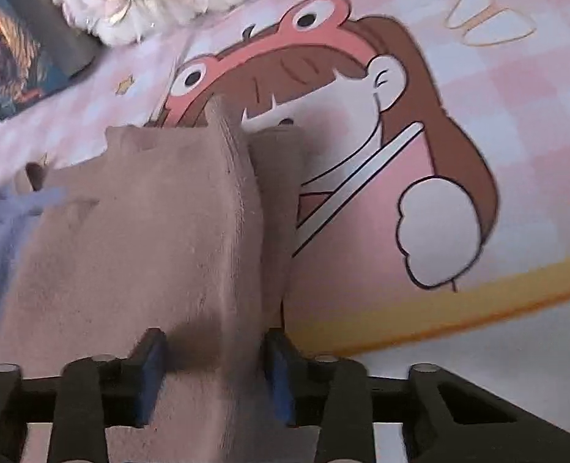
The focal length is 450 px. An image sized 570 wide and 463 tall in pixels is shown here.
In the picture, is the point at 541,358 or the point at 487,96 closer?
the point at 541,358

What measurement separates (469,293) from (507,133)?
0.068 metres

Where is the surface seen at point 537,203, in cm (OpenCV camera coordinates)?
(9.4, -1.0, 15.0)

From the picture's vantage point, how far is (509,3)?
0.194 m

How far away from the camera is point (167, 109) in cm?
28.7

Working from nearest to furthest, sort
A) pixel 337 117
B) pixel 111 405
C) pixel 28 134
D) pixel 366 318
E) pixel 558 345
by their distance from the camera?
pixel 111 405, pixel 558 345, pixel 366 318, pixel 337 117, pixel 28 134

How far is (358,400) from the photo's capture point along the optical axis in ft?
0.265

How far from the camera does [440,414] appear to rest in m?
0.073

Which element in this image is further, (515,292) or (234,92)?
(234,92)

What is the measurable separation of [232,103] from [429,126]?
0.392 ft

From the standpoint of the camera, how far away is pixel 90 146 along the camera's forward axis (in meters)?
0.316

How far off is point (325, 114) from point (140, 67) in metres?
0.194

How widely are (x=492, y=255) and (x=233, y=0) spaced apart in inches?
9.94

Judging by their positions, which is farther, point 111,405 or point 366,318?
point 366,318

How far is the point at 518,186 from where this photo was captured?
156mm

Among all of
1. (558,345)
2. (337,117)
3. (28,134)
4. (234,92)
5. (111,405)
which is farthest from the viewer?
(28,134)

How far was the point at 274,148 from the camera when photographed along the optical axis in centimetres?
19.1

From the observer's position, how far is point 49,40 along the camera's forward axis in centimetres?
34.6

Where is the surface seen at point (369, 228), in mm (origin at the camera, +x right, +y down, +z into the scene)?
(33, -1, 179)

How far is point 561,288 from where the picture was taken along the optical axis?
133mm

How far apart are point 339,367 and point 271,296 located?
0.080 metres

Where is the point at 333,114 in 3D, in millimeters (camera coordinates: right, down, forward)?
(24, -56, 215)

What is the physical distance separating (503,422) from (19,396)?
0.091 metres
